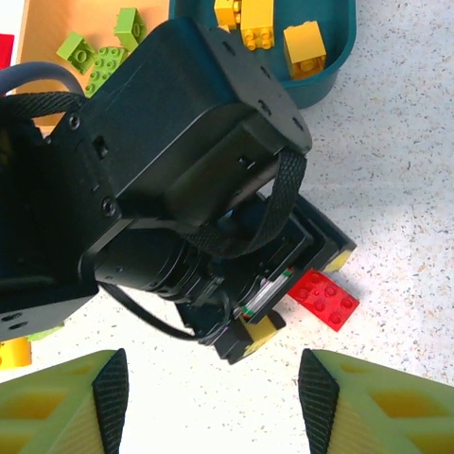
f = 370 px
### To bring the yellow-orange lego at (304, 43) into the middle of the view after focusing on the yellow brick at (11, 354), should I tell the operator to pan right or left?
right

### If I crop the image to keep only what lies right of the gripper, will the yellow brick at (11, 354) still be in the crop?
no

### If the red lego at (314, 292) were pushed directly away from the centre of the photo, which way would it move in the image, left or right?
right

